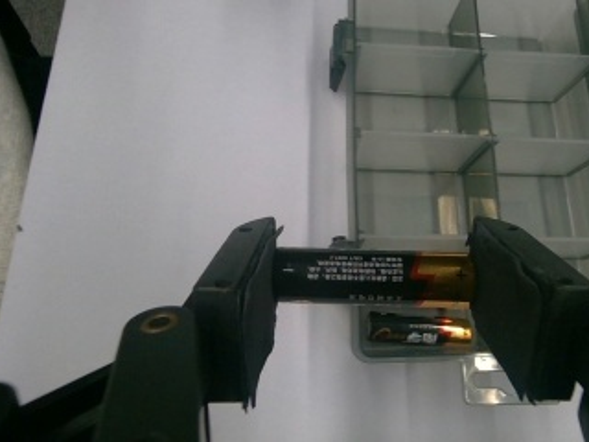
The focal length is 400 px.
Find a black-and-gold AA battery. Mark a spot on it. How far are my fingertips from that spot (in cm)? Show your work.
Where the fingertips would meet: at (369, 244), depth ~ 11.2 cm
Black-and-gold AA battery: at (337, 277), depth ~ 8.4 cm
Ahead = object depth - fingertip depth = 8.4 - 11.2 = -2.8 cm
Right of the fingertips ~ -0.9 cm
Down from the fingertips ~ 0.5 cm
Straight-line distance = sqrt(ahead**2 + right**2 + down**2) = sqrt((-2.8)**2 + (-0.9)**2 + 0.5**2) = 3.0 cm
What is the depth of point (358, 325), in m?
0.161
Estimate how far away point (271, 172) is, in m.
0.218
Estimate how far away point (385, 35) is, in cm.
24.7
